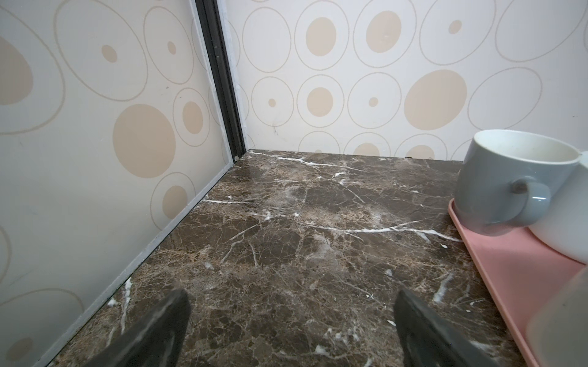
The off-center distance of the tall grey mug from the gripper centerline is 8.5 inches to the right.
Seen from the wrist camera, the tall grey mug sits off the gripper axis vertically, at 0.5 inches up.
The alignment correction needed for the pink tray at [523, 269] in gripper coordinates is 9.6 inches to the right and 3.3 inches down.
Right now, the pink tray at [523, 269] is 10.7 inches from the gripper tips.
